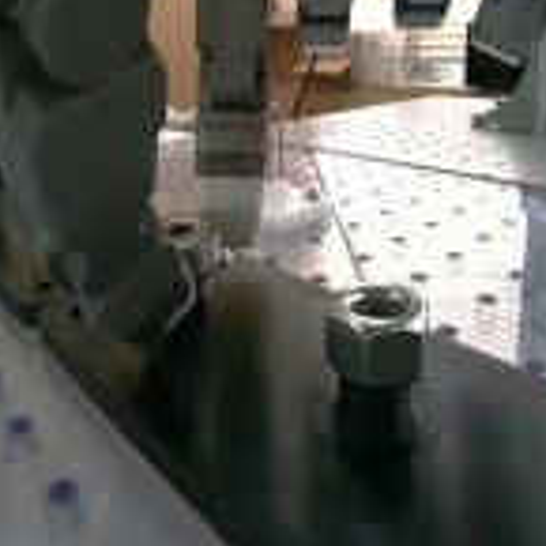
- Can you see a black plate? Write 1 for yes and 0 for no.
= 1
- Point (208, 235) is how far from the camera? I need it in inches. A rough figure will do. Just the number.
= 6
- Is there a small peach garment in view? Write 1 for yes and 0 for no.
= 0
